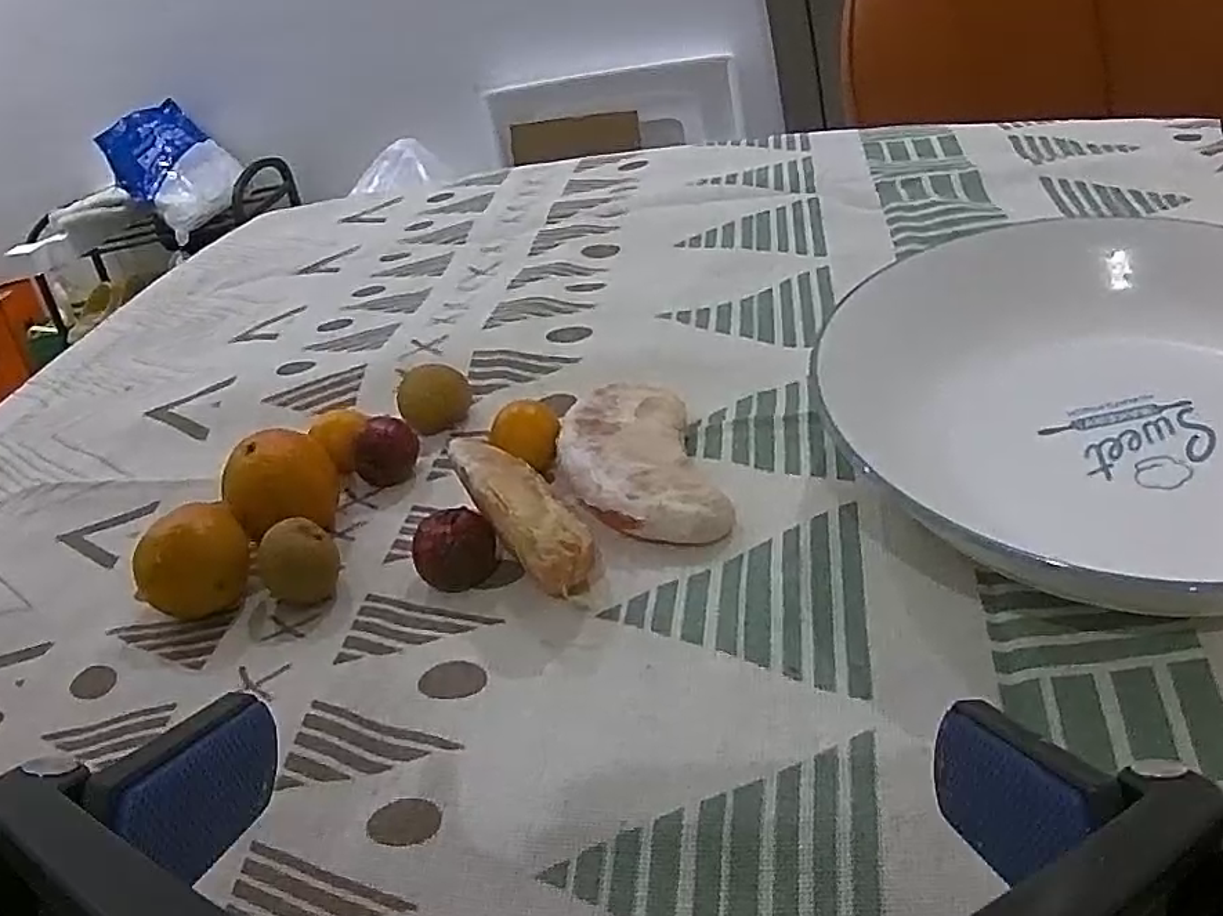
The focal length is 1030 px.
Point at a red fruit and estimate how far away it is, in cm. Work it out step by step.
Location: (451, 546)
Edges: (412, 550), (498, 550)
Span in the image = 498 − 412 = 86 px
Physical span ≈ 2.6 cm
Distance = focal length × physical span / span in the image = 1030 × 2.6 / 86 = 31.1 cm
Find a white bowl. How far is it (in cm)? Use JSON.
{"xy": [1135, 415], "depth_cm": 29.8}
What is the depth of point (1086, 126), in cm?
54.6
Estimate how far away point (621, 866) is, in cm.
20.9
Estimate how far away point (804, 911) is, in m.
0.190
